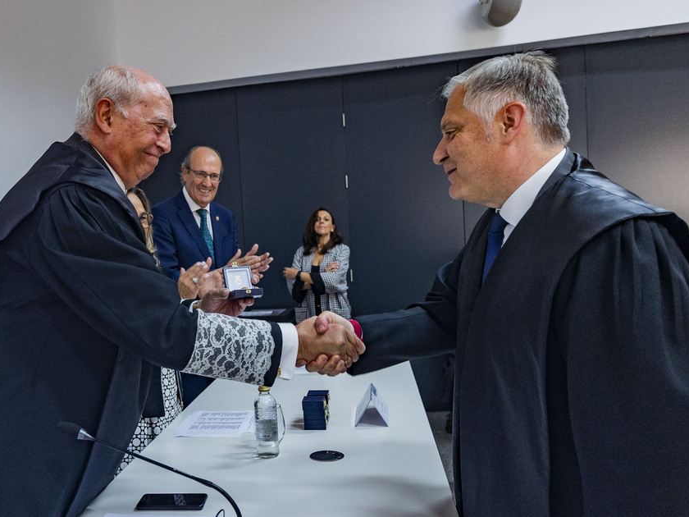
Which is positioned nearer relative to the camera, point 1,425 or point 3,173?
point 1,425

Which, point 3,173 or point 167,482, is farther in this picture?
point 3,173

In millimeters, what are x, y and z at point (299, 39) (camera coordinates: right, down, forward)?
(-397, -1955, 4872)

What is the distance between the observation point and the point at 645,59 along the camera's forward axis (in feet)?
14.8

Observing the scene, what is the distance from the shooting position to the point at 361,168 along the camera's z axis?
5.06m

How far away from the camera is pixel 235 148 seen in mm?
5337

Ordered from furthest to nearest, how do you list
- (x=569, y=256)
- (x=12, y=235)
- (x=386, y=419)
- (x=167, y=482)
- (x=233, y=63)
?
(x=233, y=63) > (x=386, y=419) > (x=167, y=482) > (x=12, y=235) > (x=569, y=256)

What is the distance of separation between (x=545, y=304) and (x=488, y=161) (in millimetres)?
422

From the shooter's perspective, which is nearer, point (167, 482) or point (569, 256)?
point (569, 256)

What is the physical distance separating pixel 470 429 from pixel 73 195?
96cm

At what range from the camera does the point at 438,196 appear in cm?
493

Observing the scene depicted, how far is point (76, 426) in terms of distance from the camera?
108cm

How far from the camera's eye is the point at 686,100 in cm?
448

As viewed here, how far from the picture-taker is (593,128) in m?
4.64

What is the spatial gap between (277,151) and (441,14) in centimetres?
192

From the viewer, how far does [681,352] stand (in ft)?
2.87

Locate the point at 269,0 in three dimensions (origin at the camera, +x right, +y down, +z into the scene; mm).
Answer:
(-671, -2318, 4907)

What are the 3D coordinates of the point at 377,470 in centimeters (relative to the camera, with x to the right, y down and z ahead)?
(9, 56, 143)

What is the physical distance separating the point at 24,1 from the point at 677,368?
4771 millimetres

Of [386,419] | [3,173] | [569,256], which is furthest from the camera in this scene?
[3,173]

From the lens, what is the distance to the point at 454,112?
4.30 feet

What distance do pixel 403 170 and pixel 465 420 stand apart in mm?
4040

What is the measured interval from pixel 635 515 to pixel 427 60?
14.6 ft
